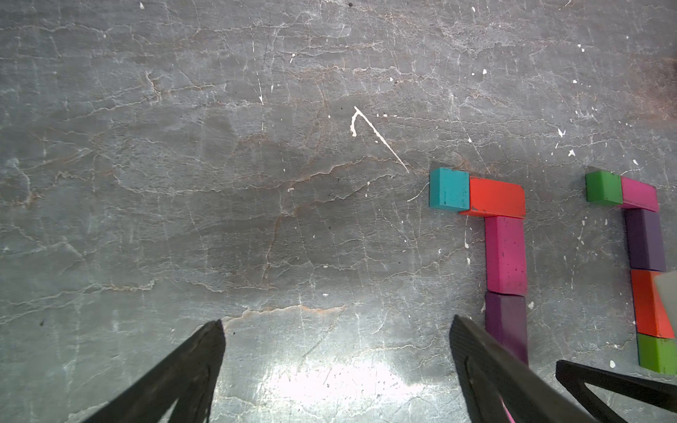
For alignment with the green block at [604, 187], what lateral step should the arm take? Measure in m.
0.280 metres to the right
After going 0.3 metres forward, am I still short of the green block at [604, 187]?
No
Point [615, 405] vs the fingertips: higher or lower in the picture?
Lower
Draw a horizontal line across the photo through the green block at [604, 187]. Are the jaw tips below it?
Yes
